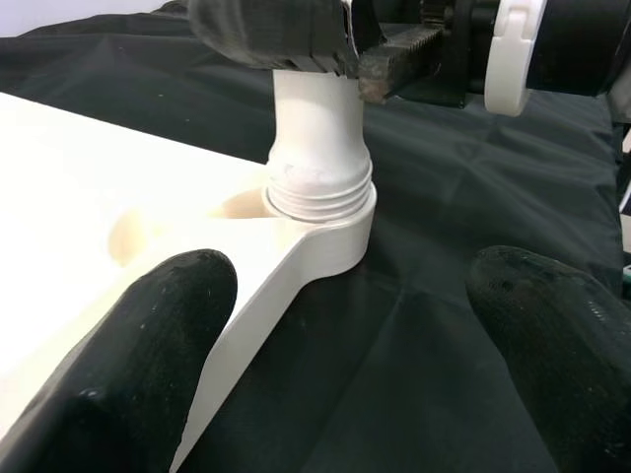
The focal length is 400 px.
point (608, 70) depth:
4.9 inches
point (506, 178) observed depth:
11.0 inches
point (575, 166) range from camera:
11.5 inches
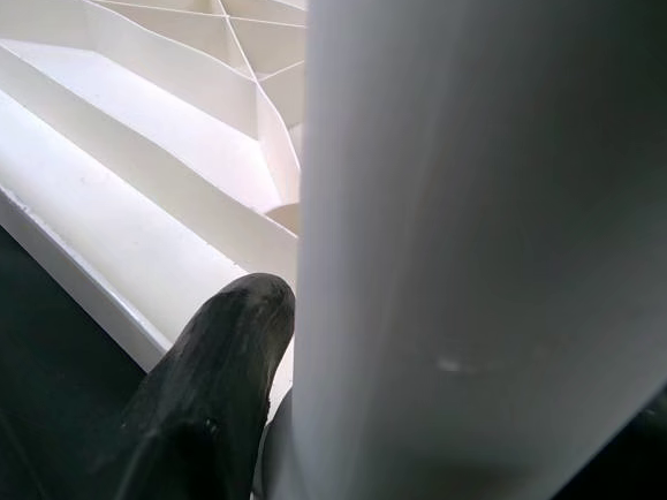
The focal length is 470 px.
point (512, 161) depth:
2.0 inches
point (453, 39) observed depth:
2.5 inches
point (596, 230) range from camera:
2.0 inches
